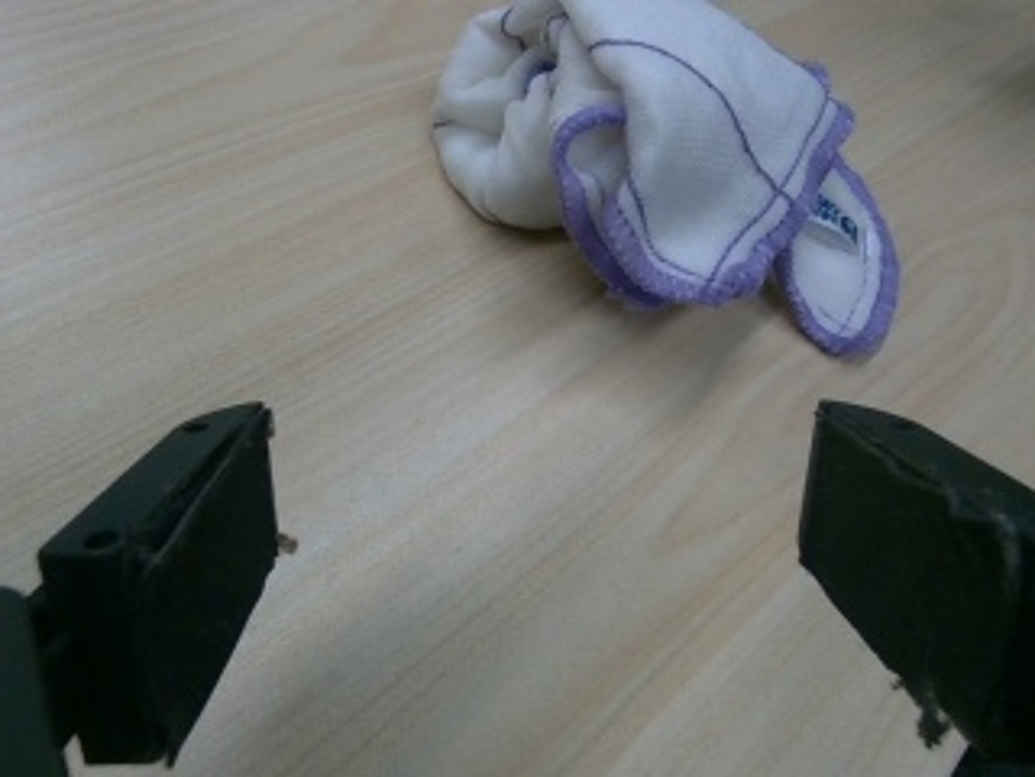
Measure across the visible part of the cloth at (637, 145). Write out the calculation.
Physical size ~ 14.1 cm
Edges: (439, 99), (871, 201)
Size in the image = sqrt((871 - 439)**2 + (201 - 99)**2) = 444 px
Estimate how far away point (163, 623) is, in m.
0.07
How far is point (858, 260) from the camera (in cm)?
21.0
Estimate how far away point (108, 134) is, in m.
0.19
